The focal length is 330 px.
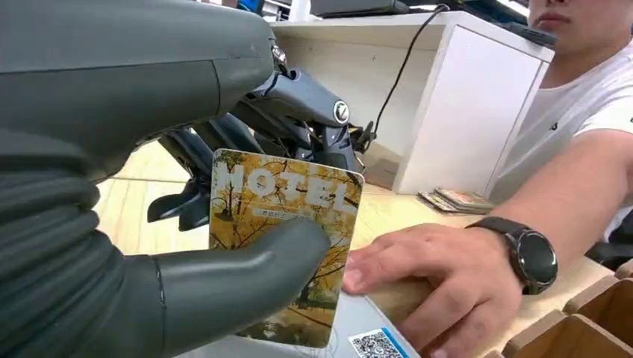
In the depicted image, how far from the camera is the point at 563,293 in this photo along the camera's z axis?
0.321 m

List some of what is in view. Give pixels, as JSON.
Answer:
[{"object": "QR code", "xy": [374, 345]}]

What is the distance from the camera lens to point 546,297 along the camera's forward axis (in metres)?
0.304

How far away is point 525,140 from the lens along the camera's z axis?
2.074 feet

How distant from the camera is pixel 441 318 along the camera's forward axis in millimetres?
199

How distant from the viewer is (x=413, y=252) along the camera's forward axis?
221mm

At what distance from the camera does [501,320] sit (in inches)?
8.28

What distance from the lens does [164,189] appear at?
1.042 feet
